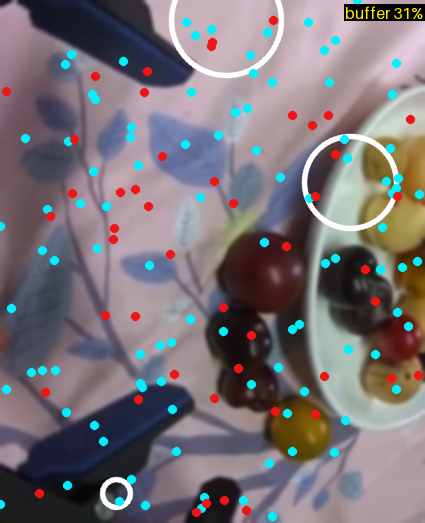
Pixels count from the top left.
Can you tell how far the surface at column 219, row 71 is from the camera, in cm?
18.5 cm
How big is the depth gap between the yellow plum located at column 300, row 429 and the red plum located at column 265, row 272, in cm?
4.1 cm
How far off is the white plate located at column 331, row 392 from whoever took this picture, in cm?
23.0 cm
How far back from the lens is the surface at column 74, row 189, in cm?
16.6 cm
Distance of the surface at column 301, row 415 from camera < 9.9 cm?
Nope
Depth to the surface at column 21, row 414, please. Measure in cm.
17.1 cm
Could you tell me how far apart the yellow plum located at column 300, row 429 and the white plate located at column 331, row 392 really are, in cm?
3.0 cm
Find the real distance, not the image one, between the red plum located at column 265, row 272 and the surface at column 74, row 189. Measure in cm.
9.5 cm
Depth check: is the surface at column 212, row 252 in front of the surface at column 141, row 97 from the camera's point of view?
Nope
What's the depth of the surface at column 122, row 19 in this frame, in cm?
7.9 cm
